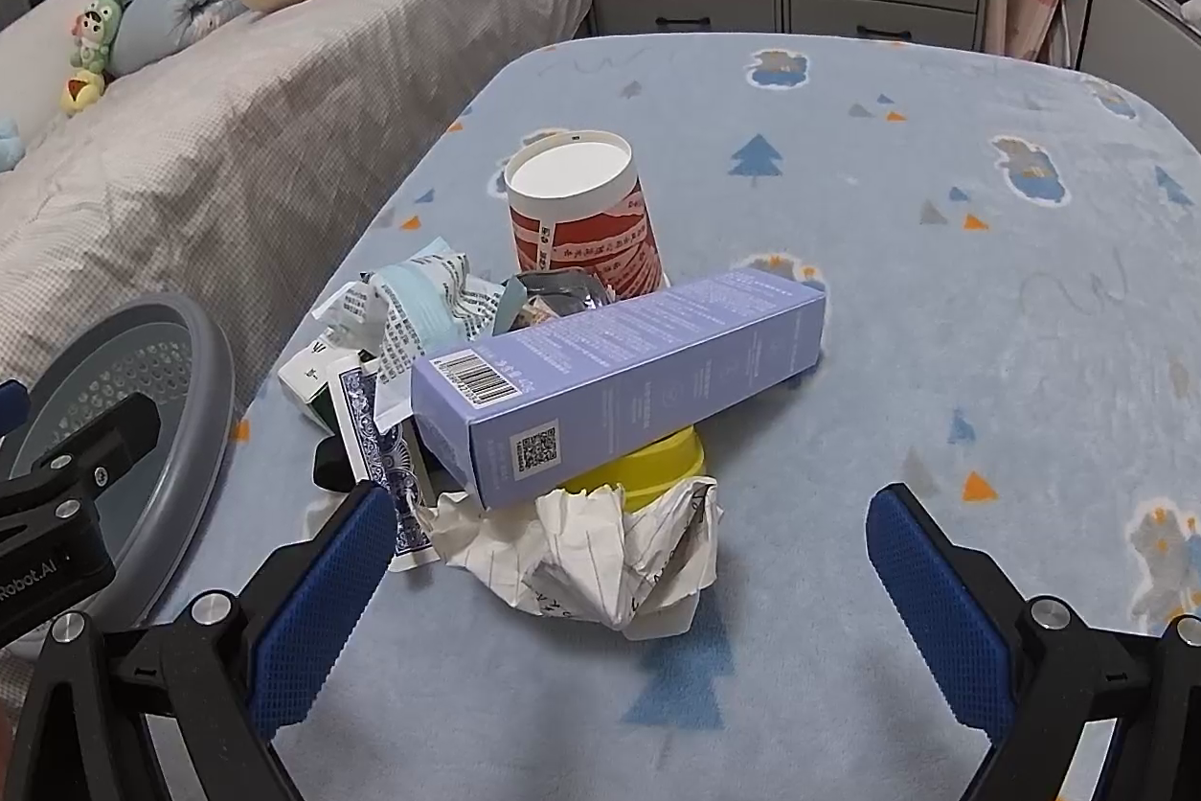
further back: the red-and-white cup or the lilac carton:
the red-and-white cup
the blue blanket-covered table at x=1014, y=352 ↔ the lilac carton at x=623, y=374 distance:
19.2 cm
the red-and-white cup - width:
5.5 cm
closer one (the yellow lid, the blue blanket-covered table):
the yellow lid
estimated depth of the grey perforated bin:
23.7 cm
